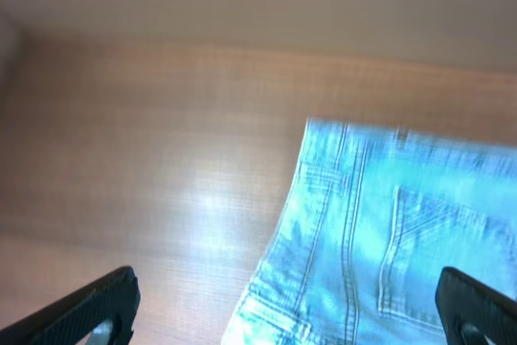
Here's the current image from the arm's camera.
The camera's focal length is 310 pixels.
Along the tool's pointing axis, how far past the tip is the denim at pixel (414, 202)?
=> 190 millimeters
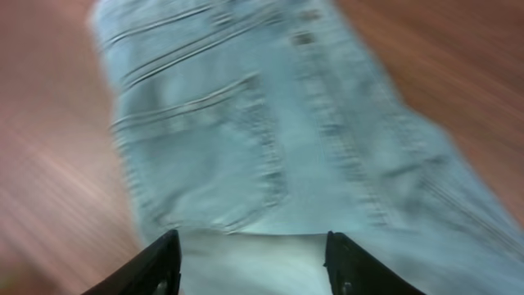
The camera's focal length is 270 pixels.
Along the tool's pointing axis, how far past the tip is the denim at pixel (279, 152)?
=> 150 millimeters
